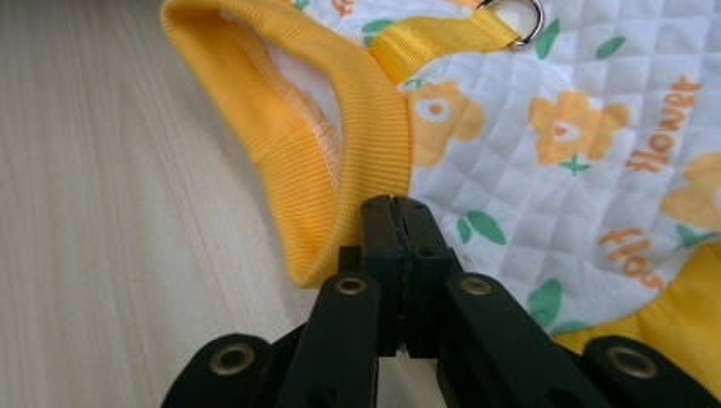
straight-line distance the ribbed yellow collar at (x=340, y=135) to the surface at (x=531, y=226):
2.2 inches
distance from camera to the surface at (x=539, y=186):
3.9 inches
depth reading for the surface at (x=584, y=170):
3.8 inches
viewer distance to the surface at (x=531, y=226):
3.8 inches
